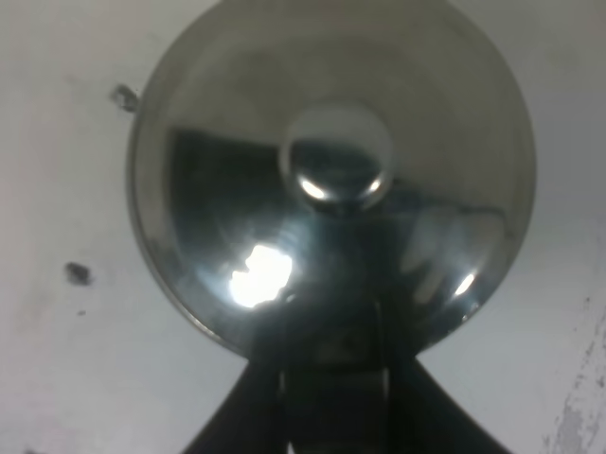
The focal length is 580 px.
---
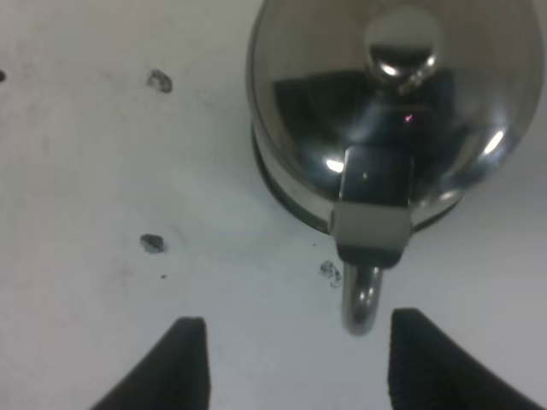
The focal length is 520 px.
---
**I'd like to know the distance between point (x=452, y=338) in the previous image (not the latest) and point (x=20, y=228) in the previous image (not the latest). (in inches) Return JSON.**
{"estimate_in": 6.8}

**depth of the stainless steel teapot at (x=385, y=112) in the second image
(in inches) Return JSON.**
{"estimate_in": 4.8}

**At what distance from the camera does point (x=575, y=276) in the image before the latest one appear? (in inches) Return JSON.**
{"estimate_in": 8.6}

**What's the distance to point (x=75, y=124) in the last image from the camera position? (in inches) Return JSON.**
{"estimate_in": 9.2}

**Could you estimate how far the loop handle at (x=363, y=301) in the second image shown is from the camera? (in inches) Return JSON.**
{"estimate_in": 5.8}

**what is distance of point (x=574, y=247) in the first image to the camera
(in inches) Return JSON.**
{"estimate_in": 8.7}

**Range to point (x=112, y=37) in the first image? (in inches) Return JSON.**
{"estimate_in": 9.1}

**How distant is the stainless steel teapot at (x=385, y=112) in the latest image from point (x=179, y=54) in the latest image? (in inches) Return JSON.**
{"estimate_in": 5.3}

